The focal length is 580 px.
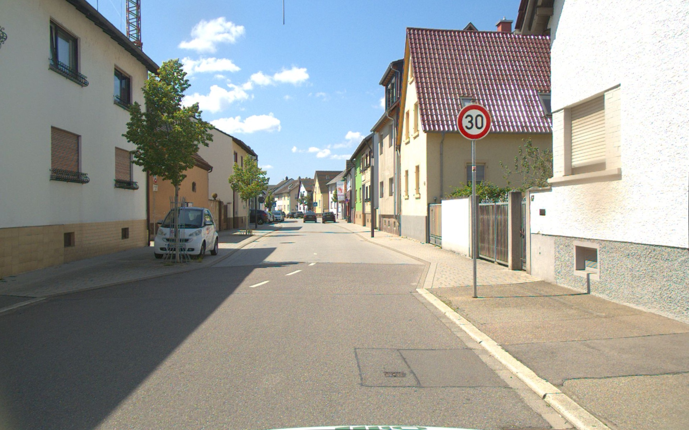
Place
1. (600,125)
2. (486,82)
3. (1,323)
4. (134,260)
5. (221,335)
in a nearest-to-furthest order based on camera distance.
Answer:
(221,335)
(1,323)
(600,125)
(134,260)
(486,82)

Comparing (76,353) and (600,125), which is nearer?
(76,353)

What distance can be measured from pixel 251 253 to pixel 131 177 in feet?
18.8

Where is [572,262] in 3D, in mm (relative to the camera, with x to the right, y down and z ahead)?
(4069, 896, 10590)

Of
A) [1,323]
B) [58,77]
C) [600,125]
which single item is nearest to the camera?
[1,323]

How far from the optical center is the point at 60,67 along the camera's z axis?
53.3 ft

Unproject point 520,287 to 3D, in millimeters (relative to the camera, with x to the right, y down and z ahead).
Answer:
(3206, 1368, 10940)

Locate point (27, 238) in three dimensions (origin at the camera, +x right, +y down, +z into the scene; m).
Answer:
(-7.67, 0.61, 13.79)

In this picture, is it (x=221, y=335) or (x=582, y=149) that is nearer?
(x=221, y=335)

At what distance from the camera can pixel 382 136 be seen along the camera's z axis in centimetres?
4181

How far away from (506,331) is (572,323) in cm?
104

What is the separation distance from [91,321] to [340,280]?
17.7ft

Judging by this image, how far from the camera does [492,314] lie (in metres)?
8.45

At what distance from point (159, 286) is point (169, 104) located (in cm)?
604

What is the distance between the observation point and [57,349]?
21.5 ft

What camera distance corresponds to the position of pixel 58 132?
15798mm

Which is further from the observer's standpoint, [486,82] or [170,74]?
[486,82]

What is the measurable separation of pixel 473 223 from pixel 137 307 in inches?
435

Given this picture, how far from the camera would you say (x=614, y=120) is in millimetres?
9034

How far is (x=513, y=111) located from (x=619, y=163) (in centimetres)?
1878

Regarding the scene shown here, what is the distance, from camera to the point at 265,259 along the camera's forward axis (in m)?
17.8

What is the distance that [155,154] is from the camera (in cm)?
1590

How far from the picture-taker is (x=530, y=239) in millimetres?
12610
